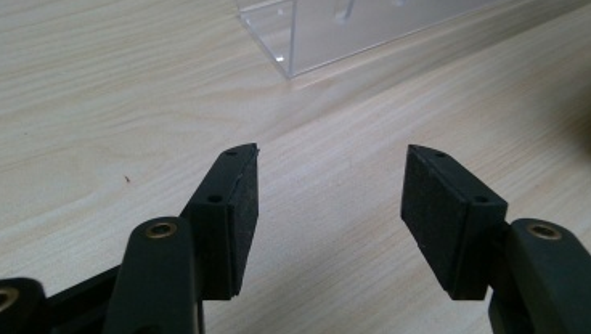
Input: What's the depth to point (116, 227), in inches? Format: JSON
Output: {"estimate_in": 5.6}
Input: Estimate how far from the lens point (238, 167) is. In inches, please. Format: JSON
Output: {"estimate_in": 3.7}
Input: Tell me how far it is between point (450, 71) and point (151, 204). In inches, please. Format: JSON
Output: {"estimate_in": 7.1}
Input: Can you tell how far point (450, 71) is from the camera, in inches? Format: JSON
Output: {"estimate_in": 8.1}
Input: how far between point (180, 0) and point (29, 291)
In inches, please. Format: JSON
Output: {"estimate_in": 8.2}
